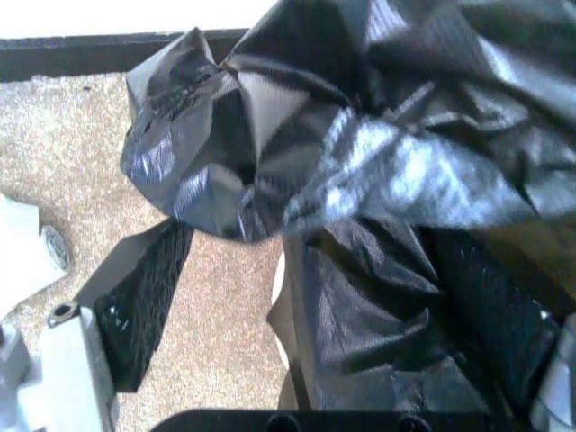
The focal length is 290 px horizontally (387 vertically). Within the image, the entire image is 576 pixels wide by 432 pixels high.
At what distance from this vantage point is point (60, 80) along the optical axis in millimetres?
385

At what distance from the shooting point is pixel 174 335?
0.363 meters

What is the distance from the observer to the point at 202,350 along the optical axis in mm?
368

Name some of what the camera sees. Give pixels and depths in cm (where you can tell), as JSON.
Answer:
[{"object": "floor", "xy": [90, 162], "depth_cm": 37.7}, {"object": "garbage bag", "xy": [378, 181]}]

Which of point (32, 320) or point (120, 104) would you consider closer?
point (32, 320)

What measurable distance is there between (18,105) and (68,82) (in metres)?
0.061

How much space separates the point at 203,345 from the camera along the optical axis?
370mm

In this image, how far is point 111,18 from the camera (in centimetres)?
34.4

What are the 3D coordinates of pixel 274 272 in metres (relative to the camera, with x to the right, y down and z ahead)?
(-0.017, 0.057, 0.403)

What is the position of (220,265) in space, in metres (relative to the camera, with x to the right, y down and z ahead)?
(-0.089, 0.048, 0.391)

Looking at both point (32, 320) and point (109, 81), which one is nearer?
point (32, 320)

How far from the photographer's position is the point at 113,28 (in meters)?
0.354

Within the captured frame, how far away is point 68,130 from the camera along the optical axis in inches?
14.86

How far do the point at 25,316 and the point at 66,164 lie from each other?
0.143 metres

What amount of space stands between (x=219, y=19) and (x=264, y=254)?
241 mm

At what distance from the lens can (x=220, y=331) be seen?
377mm

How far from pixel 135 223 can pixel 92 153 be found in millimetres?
91
